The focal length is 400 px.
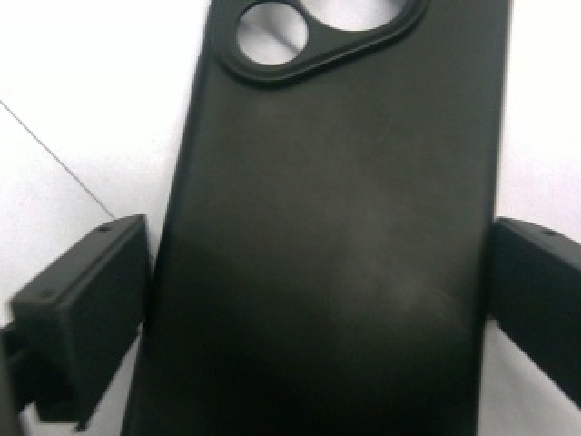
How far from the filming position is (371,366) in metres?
0.082

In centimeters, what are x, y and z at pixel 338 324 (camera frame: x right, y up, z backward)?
(1.0, -2.2, -8.4)

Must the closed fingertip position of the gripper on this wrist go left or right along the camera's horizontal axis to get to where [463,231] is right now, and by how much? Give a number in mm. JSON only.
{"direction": "right", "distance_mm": 32}

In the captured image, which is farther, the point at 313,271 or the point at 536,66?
the point at 536,66

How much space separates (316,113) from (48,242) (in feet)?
0.247

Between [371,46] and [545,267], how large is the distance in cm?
5.9

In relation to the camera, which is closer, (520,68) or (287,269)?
(287,269)

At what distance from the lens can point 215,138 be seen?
0.089 m

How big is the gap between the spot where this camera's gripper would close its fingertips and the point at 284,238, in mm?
27

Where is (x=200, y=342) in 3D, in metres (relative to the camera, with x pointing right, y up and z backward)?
(-0.019, -0.026, -0.083)

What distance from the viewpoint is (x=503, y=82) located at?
0.093 metres

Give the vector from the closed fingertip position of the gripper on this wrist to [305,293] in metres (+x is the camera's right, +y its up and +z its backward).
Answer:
(-0.003, -0.010, 0.028)

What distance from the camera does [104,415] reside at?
0.272 ft

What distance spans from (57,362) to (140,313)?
25 millimetres

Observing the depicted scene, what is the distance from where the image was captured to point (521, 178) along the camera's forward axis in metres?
0.104

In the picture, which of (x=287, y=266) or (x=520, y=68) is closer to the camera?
(x=287, y=266)

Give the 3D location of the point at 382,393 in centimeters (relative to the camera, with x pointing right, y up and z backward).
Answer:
(1.9, -3.6, -8.2)

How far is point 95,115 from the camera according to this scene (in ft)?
0.344

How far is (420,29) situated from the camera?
0.303ft

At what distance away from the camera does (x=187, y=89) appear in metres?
0.107

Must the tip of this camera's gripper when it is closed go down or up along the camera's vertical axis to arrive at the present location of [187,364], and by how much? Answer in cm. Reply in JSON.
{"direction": "down", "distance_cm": 2.5}

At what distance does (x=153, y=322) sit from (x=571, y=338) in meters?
0.079

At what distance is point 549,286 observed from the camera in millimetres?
72
